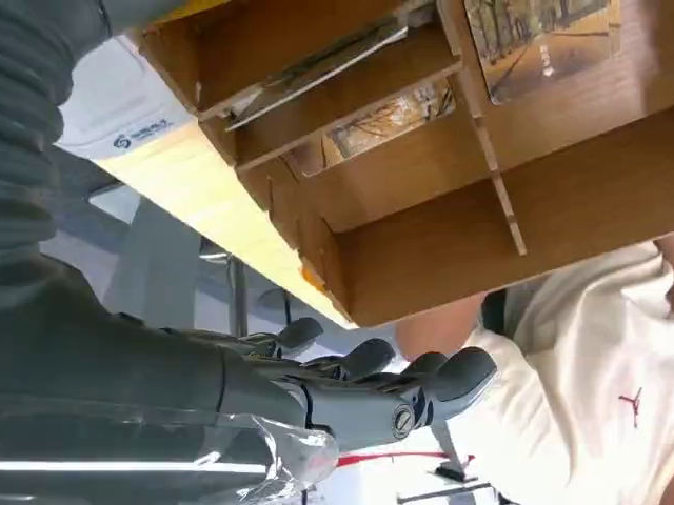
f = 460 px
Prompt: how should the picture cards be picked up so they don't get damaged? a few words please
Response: gently by the edges, without bending

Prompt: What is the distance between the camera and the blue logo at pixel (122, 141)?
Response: It's about 25.6 cm away.

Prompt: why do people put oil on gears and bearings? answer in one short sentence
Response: oil cuts down friction and wear between the moving parts.

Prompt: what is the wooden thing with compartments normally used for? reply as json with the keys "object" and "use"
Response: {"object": "wooden compartment organizer", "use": "storing and sorting small items"}

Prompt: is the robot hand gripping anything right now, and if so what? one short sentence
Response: it doesn't look like the hand is gripping anything.

